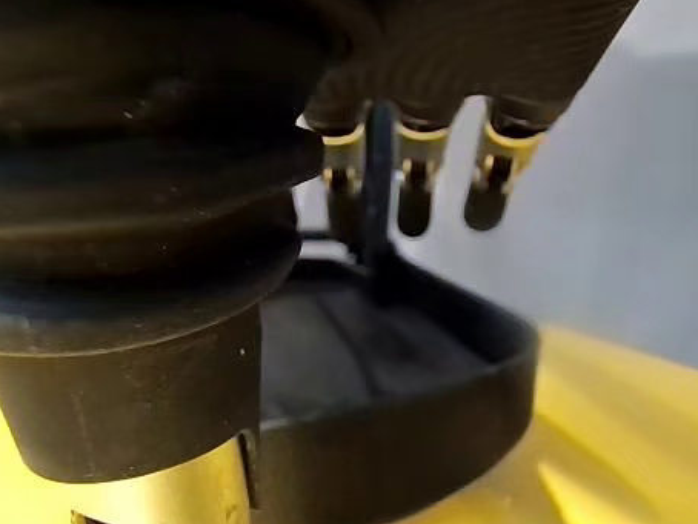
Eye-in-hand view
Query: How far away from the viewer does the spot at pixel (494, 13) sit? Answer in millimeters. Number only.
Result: 72
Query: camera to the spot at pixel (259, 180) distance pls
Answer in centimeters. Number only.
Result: 6
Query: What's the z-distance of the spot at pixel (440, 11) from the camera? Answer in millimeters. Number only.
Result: 72
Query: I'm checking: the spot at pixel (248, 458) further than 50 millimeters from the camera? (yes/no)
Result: yes
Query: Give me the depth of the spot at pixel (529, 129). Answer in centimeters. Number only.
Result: 12
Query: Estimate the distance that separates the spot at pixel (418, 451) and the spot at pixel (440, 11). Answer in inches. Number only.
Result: 5
